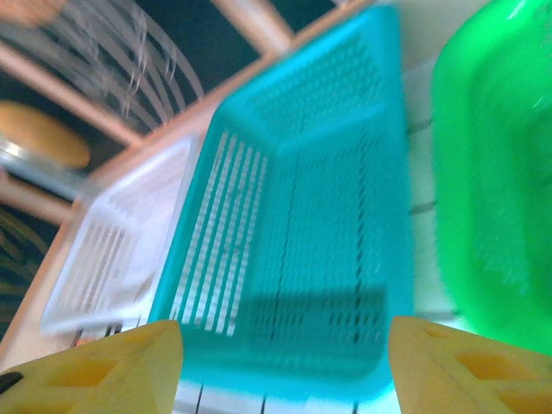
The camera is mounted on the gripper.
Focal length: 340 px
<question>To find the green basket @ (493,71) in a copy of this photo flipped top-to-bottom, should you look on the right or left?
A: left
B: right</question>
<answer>B</answer>
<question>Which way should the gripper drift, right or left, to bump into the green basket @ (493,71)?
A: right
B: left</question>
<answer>A</answer>
